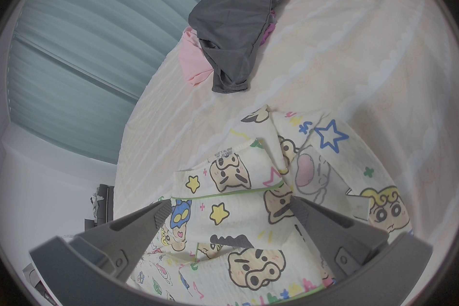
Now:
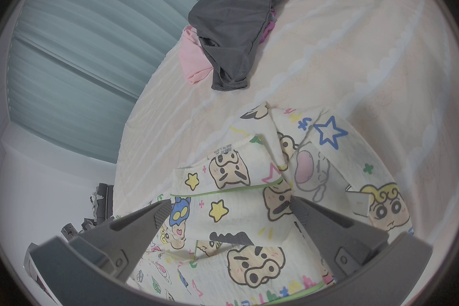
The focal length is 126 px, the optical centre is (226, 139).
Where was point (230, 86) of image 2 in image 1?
[231, 89]
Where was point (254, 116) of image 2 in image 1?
[254, 119]
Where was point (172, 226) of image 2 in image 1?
[172, 228]
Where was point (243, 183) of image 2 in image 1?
[244, 186]
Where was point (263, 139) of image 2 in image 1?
[263, 143]
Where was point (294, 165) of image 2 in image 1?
[295, 169]
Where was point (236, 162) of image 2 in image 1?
[236, 165]
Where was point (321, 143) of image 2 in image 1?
[322, 147]
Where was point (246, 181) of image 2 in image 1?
[247, 184]
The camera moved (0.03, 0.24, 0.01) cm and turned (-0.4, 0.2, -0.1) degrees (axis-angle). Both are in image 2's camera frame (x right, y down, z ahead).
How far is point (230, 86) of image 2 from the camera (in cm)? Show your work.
Same point in image 1: (231, 89)
Lens distortion: small
Without the rotation = (231, 89) rotated by (0.4, -0.2, 0.1) degrees = (231, 88)
Shift in y = 88 − 86 = 2 px, too small to triangulate
Depth ≈ 18.0 cm
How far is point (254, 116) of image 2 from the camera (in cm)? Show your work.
Same point in image 1: (254, 119)
Lens distortion: small
Without the rotation = (254, 119) rotated by (0.4, -0.2, 0.1) degrees = (254, 118)
Shift in y = 118 − 116 = 2 px, too small to triangulate
Depth ≈ 12.8 cm
